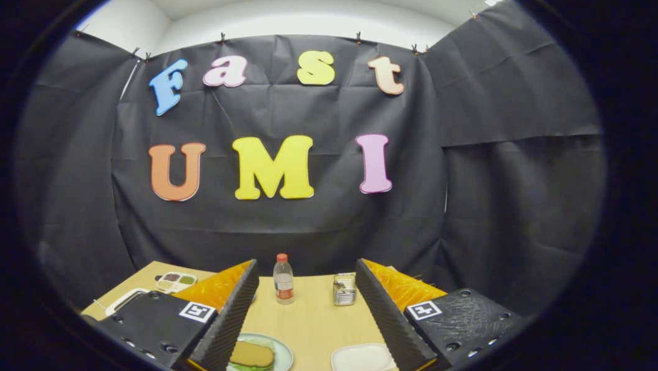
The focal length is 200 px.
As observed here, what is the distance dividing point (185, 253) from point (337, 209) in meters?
0.813

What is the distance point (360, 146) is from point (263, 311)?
0.878 metres

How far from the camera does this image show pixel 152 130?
681 mm

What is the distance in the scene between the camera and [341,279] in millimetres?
644

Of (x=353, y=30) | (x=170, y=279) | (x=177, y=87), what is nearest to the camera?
(x=170, y=279)

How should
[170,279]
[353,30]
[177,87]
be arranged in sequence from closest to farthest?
[170,279]
[177,87]
[353,30]

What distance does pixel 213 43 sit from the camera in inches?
27.44

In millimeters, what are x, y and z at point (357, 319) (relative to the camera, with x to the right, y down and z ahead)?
(105, 489, 491)

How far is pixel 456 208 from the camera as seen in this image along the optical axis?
90.3cm

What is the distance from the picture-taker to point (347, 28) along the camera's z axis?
84.7 centimetres

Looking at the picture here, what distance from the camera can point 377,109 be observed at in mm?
932

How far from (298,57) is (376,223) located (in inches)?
41.65

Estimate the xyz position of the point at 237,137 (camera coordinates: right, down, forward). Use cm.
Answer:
(-41.4, -25.1, 81.5)

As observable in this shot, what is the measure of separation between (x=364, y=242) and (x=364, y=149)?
0.523m

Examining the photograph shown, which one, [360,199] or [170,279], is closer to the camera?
[170,279]

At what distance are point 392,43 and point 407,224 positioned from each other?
1.265 metres

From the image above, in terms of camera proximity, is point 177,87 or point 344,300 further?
point 177,87

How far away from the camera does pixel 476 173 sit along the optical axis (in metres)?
0.773

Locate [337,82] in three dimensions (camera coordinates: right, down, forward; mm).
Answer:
(57, -596, 887)

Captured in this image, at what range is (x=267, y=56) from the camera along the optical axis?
2.587 feet

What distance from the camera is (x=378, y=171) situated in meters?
0.936

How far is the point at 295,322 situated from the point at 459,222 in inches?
36.26

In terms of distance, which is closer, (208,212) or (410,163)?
(208,212)
